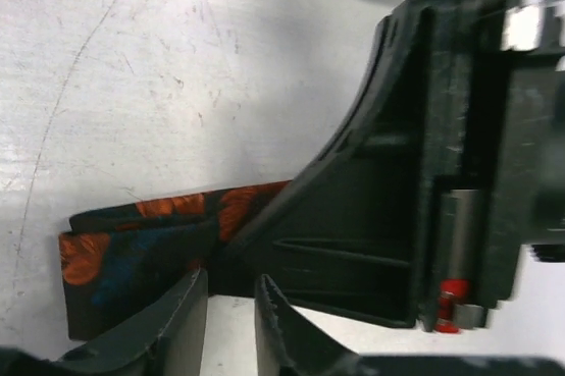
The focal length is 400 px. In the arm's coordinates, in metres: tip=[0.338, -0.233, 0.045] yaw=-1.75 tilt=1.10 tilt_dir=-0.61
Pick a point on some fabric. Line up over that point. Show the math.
Fabric: at (125, 253)
Going straight down, the gripper lands at: (209, 279)
Error right in the image ~ -0.034 m
Error up in the image ~ 0.010 m
Image right, in the arm's axes = (cos(yaw), sin(yaw)) = (cos(-1.75), sin(-1.75)) = (-0.178, -0.984)
Image up, in the arm's axes = (-sin(yaw), cos(yaw)) = (0.984, -0.178)
Move = error right * image right + error up * image up = -0.034 * (-0.178, -0.984) + 0.010 * (0.984, -0.178) = (0.016, 0.032) m
New position = tip + move = (0.338, -0.233) + (0.016, 0.032) = (0.354, -0.201) m
Distance to move = sqrt(0.016**2 + 0.032**2) = 0.036 m
Already lined up (within 0.02 m)? 0.036 >= 0.02, so no
